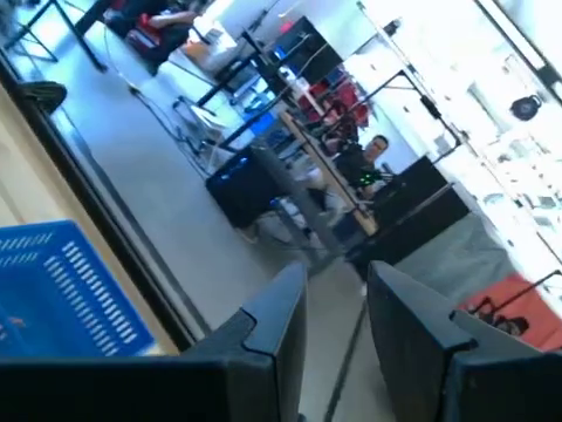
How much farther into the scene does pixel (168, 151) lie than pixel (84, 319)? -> 265 cm
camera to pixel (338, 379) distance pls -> 286 cm
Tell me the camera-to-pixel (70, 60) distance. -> 273 cm
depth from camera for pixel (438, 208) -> 435 cm
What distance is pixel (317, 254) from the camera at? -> 343 cm
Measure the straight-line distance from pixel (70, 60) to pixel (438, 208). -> 381 cm
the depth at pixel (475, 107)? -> 357 cm
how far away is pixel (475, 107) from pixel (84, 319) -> 396 cm
